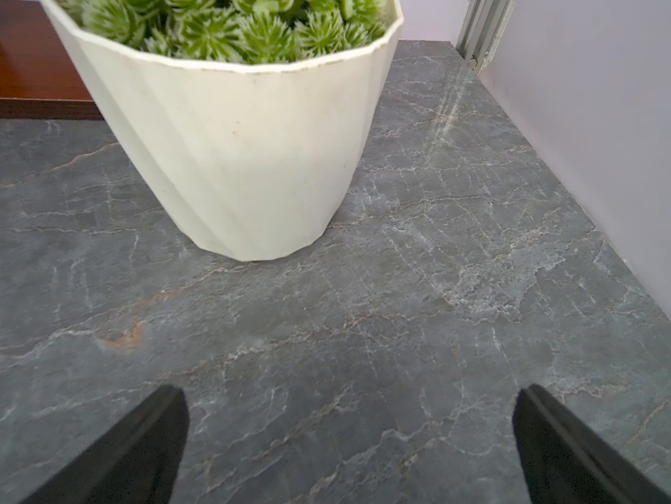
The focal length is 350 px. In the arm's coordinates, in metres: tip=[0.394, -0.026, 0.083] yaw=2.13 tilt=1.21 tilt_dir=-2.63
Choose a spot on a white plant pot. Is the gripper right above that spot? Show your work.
White plant pot: at (241, 151)
Where the gripper would land: (326, 464)
Offset right in the image ~ -0.040 m
Offset up in the image ~ 0.071 m
Image right, in the arm's axes = (cos(yaw), sin(yaw)) = (cos(2.13), sin(2.13)) = (-0.531, 0.848)
Image up, in the arm's axes = (-sin(yaw), cos(yaw)) = (-0.848, -0.531)
Move = offset right * image right + offset up * image up = -0.040 * (-0.531, 0.848) + 0.071 * (-0.848, -0.531) = (-0.039, -0.072) m
Target = tip + move = (0.394, -0.026) + (-0.039, -0.072) = (0.355, -0.098) m
Length of the move = sqrt((-0.039)**2 + (-0.072)**2) = 0.082 m
Lined up (within 0.02 m)? 0.082 >= 0.02, so no
